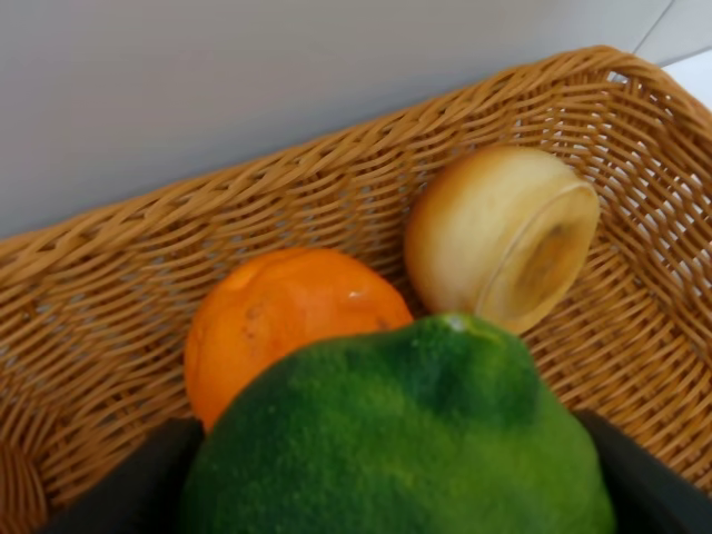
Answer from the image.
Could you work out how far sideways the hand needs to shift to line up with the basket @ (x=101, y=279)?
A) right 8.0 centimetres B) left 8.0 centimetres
B
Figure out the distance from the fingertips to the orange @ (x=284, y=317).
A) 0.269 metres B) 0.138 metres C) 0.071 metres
C
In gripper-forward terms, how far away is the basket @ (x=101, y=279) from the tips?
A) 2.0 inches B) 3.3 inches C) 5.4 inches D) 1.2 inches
B
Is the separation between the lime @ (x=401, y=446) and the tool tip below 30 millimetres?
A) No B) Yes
A
